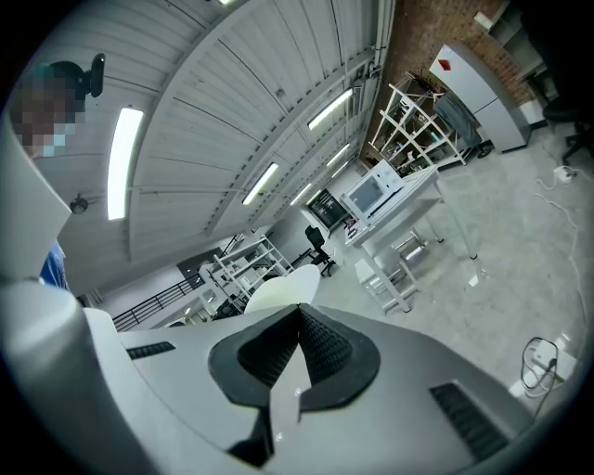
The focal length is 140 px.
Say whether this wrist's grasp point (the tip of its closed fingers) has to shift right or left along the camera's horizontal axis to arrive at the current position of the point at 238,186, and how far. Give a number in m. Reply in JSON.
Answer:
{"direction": "left", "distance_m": 1.299}

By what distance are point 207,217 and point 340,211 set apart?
4223mm

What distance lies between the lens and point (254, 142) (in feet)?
7.33

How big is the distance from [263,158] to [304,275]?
2887 millimetres

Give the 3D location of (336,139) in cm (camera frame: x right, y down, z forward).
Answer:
(122.7, -323.5, 406.4)

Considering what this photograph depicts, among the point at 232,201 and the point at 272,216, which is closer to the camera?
the point at 232,201

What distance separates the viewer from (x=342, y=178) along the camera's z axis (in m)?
4.89

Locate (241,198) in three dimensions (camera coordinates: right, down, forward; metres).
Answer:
(-1.486, -0.989, 3.393)

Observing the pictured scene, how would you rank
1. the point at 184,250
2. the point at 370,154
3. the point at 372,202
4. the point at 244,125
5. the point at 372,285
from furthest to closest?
the point at 370,154 > the point at 184,250 > the point at 244,125 > the point at 372,285 > the point at 372,202

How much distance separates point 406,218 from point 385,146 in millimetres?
4301

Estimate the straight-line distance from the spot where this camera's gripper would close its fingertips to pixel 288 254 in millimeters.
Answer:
5149

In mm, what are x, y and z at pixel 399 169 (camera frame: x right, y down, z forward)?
(3265, -2200, 3765)

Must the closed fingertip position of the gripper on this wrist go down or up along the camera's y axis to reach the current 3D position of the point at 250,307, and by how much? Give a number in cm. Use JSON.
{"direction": "down", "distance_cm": 4.5}

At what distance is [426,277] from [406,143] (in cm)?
353.9

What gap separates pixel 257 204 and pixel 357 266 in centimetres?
391.3

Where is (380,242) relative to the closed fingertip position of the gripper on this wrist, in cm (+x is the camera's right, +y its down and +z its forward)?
(62.2, -0.6, 88.2)

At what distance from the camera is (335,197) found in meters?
5.07

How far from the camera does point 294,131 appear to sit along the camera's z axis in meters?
2.72

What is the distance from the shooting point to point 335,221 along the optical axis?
5081 mm

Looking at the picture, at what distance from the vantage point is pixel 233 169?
2425mm

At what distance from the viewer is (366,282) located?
1039 mm

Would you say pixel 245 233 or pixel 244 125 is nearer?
pixel 244 125

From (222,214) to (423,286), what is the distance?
3712mm

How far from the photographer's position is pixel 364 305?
4.571 ft

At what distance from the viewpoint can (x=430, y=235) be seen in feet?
4.40

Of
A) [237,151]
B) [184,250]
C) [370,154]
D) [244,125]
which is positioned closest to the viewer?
[244,125]

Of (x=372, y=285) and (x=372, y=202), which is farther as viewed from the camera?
(x=372, y=285)
